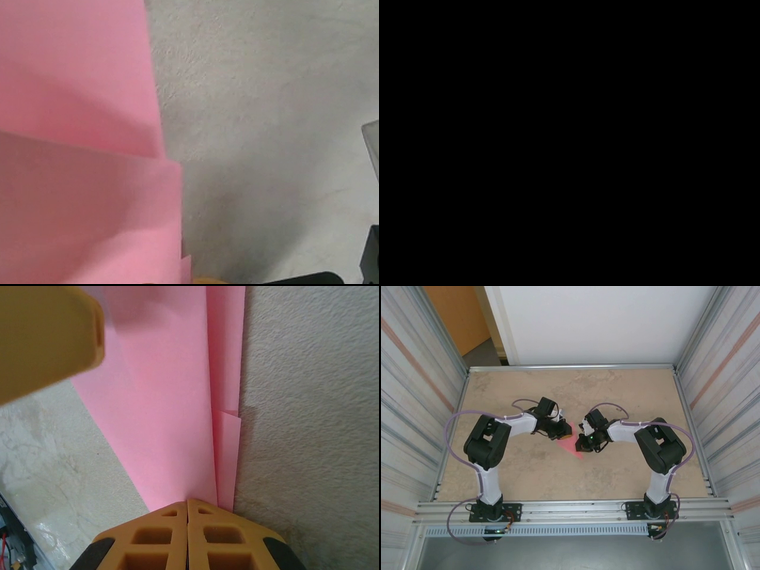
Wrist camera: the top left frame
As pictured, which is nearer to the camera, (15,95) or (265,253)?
(15,95)

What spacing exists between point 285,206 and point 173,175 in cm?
8.6

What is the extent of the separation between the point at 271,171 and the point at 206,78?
6.2cm

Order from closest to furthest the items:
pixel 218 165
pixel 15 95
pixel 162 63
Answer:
pixel 15 95
pixel 162 63
pixel 218 165

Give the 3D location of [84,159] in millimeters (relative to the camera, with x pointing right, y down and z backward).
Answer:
(-23, 4, -92)

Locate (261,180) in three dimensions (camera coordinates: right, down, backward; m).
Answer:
(0.029, 0.015, -0.166)

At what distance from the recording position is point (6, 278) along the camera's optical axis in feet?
0.276

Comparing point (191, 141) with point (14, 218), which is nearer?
point (14, 218)

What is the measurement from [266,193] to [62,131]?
0.341 feet

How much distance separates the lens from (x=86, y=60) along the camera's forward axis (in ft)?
0.293

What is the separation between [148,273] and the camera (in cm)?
11.6

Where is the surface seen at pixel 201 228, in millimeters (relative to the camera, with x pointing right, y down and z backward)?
(4, 30, -143)

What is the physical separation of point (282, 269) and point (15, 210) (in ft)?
0.514

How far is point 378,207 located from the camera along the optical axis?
0.305 m

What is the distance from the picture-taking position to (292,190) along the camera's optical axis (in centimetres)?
19.0

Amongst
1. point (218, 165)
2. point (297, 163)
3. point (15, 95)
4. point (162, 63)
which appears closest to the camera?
point (15, 95)

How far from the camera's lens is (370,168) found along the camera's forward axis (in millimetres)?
265

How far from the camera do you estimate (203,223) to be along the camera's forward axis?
0.471ft

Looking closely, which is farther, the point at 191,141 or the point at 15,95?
the point at 191,141

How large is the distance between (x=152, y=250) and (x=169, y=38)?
58mm

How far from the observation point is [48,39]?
8.2 cm

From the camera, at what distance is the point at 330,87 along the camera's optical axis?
0.615 feet

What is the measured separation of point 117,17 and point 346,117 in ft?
0.499
